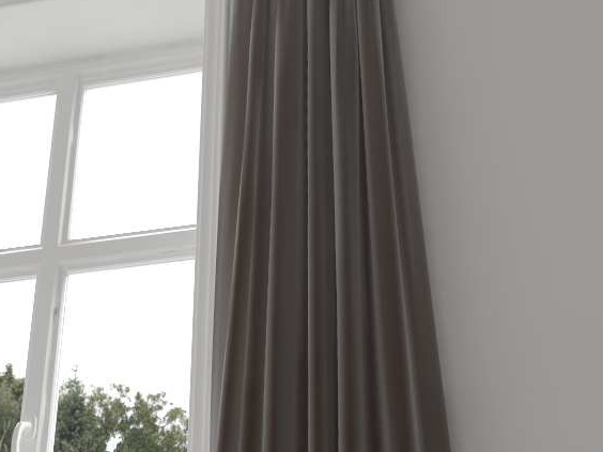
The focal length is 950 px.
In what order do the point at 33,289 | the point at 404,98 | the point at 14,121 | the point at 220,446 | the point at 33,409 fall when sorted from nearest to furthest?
the point at 220,446
the point at 404,98
the point at 33,409
the point at 33,289
the point at 14,121

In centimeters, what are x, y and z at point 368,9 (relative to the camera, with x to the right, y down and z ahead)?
(16, -51, 224)

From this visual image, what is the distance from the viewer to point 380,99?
83.3 inches

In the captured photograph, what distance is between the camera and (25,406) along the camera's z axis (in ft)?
8.45

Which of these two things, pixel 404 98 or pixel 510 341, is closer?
pixel 510 341

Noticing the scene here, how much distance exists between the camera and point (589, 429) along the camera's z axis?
5.99 feet

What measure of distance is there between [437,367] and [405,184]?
16.4 inches

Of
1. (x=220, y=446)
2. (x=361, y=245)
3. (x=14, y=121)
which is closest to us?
(x=220, y=446)

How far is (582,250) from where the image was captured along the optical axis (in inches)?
77.6

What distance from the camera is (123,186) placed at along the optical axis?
281cm

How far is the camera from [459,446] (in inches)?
74.3

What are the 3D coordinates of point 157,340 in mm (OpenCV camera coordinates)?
(-380, 305, 2579)

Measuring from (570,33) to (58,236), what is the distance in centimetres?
151

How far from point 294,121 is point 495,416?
31.0 inches

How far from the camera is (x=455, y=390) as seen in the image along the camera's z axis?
193cm

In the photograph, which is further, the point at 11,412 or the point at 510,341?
the point at 11,412

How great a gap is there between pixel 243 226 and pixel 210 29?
2.27 feet

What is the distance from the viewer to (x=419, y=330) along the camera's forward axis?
194 cm

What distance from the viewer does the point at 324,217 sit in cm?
203

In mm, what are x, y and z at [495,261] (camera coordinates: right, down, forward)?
(418, 76, 2017)

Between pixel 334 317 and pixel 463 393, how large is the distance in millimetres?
309

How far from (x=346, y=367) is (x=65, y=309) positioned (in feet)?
3.70
